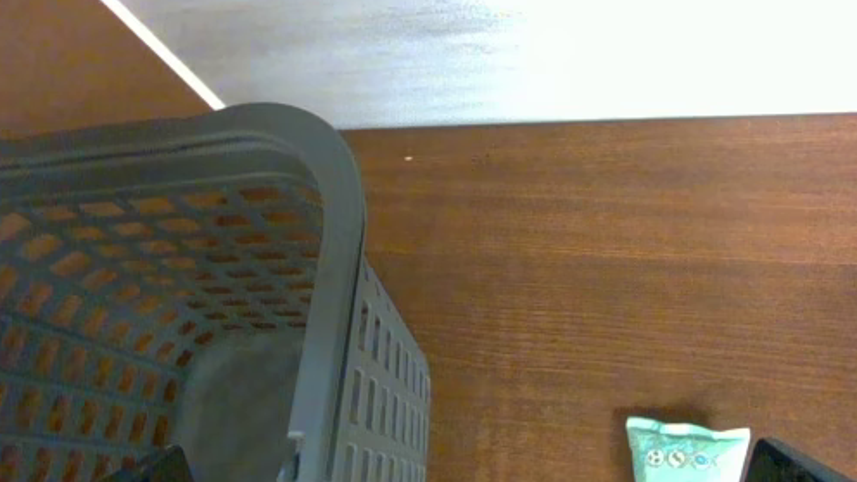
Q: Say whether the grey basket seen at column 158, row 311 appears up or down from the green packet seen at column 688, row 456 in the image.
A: up
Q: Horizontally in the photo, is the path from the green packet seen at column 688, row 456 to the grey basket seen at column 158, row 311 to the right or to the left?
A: left
